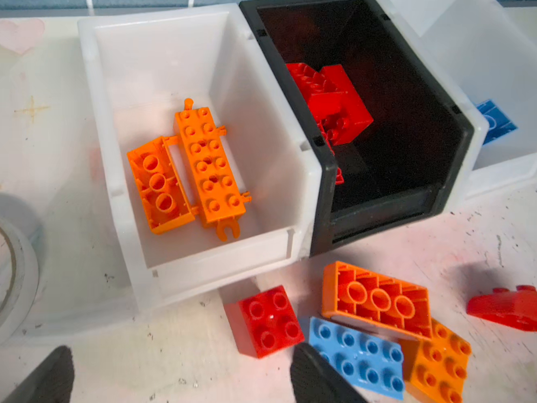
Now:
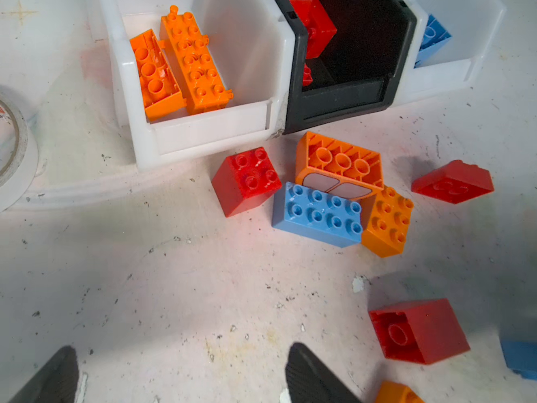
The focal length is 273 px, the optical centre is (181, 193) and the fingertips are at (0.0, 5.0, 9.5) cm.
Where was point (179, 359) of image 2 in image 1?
out of view
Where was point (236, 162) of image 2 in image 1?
[249, 311]
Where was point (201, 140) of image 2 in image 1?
[210, 276]
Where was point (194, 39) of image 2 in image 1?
[209, 140]
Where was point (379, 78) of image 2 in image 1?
[426, 187]
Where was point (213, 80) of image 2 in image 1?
[228, 189]
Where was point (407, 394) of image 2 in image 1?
out of view
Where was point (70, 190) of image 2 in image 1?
[69, 319]
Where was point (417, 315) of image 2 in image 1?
out of view
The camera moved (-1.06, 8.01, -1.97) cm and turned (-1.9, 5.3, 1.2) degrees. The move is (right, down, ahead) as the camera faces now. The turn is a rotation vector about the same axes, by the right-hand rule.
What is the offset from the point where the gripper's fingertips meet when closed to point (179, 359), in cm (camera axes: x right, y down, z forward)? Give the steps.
Same point in image 1: out of view, so can't triangulate
Depth ≈ 17.7 cm
Right of the camera ≈ -0.1 cm
Down from the camera ≈ 10.0 cm
From the fingertips = (right, down, depth) - fingertips = (-0.1, 10.0, 17.7) - (0.0, 5.0, 9.5) = (-0.1, 5.0, 8.2) cm
If I closed now, would that point be between the fingertips? no
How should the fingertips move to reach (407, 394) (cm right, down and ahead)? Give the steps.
Same point in image 1: out of view, so can't triangulate
Depth ≈ 17.8 cm
Right of the camera ≈ 14.9 cm
Down from the camera ≈ 12.3 cm
From the fingertips = (right, down, depth) - fingertips = (14.9, 12.3, 17.8) - (0.0, 5.0, 9.5) = (14.9, 7.3, 8.3) cm
If I closed now, would that point be between the fingertips? no
